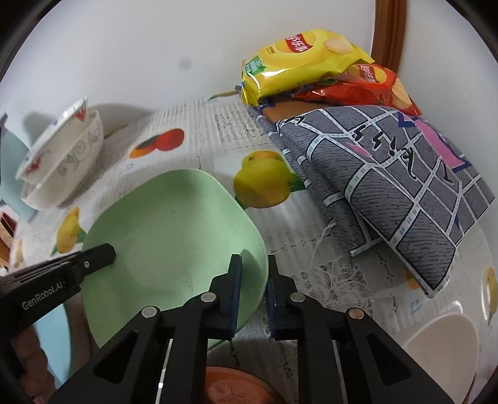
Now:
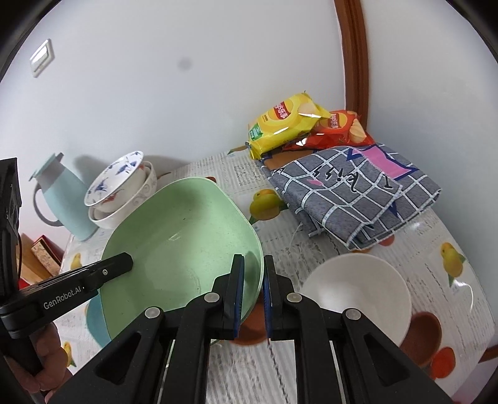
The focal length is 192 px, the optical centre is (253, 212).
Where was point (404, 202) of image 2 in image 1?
[463, 207]
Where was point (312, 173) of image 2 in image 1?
[351, 134]
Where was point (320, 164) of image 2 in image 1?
[363, 122]
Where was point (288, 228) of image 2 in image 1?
[305, 229]
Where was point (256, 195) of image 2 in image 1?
[248, 160]
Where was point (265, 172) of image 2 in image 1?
[264, 125]
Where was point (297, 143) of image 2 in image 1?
[314, 91]
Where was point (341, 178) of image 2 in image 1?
[394, 151]
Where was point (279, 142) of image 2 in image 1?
[290, 82]
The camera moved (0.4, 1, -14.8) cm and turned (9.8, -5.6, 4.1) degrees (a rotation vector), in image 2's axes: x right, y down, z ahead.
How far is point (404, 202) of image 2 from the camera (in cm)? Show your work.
Same point in image 1: (463, 207)
Lens distortion: too large to triangulate
Estimated depth ≈ 24.1 cm
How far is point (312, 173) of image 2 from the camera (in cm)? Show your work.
Same point in image 1: (351, 134)
Lens distortion: too large to triangulate
Estimated depth ≈ 29.9 cm
